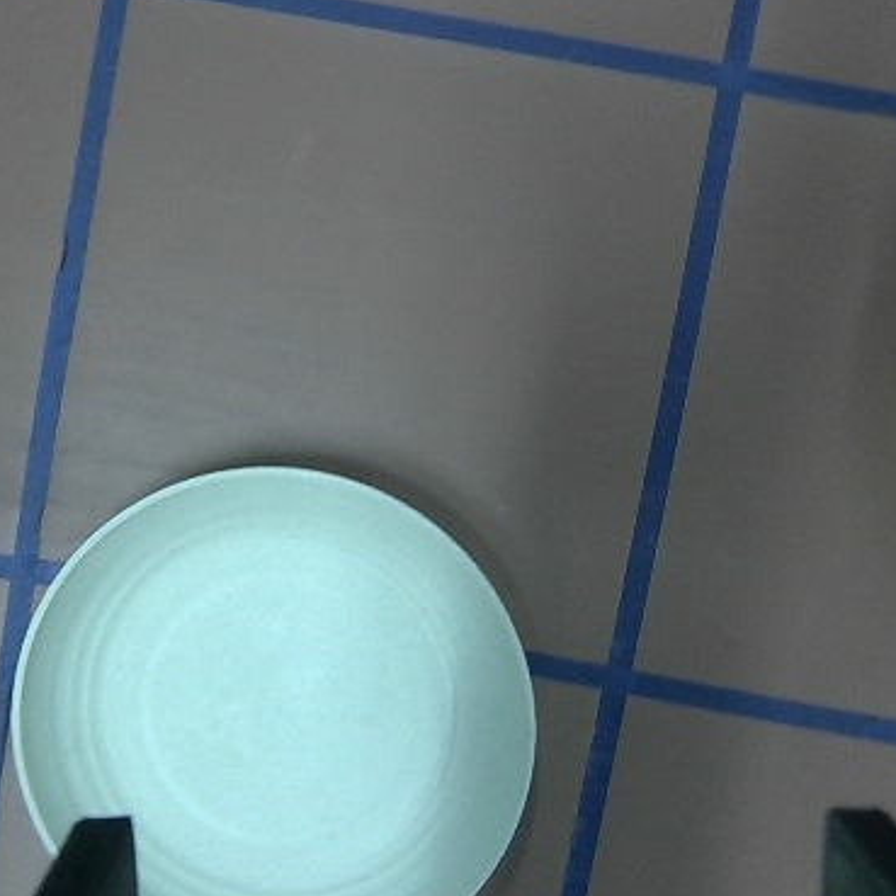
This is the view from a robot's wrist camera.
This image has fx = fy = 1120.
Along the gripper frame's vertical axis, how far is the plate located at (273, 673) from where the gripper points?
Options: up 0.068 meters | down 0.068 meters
down 0.068 meters
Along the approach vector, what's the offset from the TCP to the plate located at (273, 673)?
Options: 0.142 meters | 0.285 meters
0.285 meters
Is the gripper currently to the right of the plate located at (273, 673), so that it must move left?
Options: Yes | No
Yes
